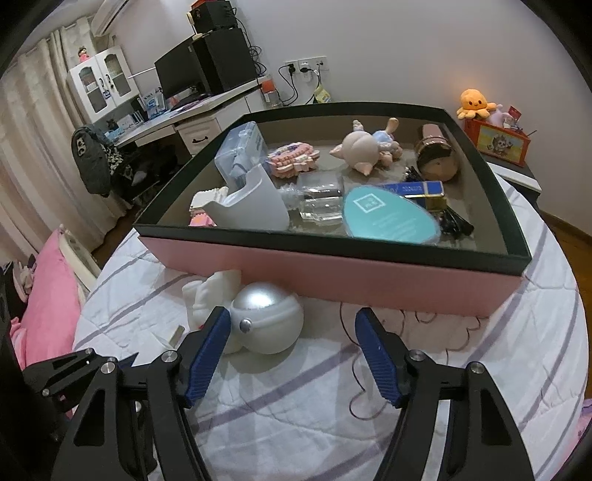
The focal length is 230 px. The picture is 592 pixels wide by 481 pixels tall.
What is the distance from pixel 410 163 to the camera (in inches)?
8.43

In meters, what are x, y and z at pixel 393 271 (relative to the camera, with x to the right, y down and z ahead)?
(0.049, 0.009, 0.101)

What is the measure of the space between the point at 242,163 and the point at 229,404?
0.189 m

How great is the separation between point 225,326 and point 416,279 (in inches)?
3.84

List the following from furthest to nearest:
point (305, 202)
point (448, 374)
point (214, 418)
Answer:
point (305, 202) > point (214, 418) > point (448, 374)

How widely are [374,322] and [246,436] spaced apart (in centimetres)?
9.9

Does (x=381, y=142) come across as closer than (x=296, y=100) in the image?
Yes

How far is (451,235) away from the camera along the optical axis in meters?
0.145

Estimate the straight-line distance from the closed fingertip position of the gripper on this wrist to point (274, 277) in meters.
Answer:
0.027

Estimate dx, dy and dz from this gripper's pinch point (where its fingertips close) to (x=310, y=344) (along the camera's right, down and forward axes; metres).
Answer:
(0.010, 0.018, 0.002)

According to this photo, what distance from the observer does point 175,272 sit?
0.195m

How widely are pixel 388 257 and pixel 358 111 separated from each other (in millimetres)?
233

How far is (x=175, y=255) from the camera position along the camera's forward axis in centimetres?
16.8

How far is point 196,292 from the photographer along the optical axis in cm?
12.1

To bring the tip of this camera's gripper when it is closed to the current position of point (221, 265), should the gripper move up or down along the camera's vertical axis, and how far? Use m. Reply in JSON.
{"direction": "up", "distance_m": 0.028}

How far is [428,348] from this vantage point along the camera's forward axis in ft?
0.355

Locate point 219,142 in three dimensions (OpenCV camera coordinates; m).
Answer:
(-0.091, -0.140, 0.252)

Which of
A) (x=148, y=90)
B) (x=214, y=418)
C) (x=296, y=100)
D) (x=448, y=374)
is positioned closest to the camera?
(x=448, y=374)

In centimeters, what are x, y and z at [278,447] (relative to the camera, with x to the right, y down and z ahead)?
(-0.8, 10.8, 9.3)

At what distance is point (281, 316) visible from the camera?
112 millimetres

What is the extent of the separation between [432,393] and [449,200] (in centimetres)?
18.1

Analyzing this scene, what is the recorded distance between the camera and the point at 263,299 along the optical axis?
0.116 metres

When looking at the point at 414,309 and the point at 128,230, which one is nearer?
the point at 414,309

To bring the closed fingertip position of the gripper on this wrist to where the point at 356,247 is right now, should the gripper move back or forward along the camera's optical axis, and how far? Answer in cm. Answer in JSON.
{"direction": "back", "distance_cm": 3.0}

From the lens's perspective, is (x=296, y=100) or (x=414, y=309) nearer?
(x=414, y=309)

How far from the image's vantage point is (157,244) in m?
0.165

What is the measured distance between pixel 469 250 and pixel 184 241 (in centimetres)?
16.5
